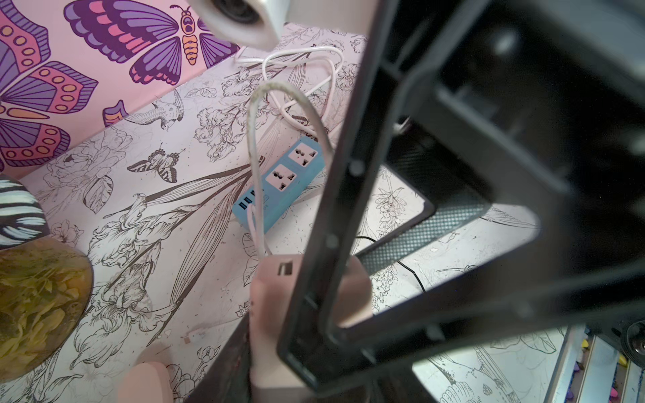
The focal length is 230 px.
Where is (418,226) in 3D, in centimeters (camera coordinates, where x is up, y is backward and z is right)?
(-1.2, -9.8, 4.6)

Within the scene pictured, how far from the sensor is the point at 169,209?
340 millimetres

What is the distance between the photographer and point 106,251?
312 mm

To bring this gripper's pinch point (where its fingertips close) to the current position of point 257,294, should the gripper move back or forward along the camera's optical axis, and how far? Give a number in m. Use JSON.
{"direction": "back", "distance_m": 0.027}

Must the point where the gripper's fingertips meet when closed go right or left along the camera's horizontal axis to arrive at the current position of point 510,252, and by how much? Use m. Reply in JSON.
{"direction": "right", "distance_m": 0.040}

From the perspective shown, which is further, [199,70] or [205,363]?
[199,70]

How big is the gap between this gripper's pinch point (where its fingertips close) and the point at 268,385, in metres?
0.03

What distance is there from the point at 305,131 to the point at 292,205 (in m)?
0.14

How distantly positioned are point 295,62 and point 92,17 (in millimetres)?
352

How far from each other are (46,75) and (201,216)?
13.49 inches

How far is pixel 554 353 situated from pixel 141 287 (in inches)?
18.87

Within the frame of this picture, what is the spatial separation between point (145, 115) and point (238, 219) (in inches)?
12.07

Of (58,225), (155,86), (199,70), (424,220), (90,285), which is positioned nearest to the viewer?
(424,220)

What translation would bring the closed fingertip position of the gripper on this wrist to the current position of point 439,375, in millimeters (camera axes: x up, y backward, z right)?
(-122, -138, 132)

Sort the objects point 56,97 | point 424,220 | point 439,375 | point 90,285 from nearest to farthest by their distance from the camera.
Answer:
1. point 424,220
2. point 439,375
3. point 90,285
4. point 56,97

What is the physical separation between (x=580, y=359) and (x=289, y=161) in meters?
0.39

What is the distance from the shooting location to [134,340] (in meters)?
0.26

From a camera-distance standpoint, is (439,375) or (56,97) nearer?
(439,375)

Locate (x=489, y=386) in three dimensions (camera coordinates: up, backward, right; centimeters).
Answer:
(-17.9, -23.0, 18.0)

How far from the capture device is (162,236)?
32.0 cm

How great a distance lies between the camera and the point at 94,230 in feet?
1.08

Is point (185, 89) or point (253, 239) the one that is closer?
point (253, 239)

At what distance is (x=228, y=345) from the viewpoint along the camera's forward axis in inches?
3.02

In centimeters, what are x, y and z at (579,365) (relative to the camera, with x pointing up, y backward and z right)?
(-16.5, -23.8, 28.2)

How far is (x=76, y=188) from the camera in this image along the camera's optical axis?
1.194 ft

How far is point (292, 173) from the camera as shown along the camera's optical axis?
326 millimetres

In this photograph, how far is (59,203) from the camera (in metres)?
0.35
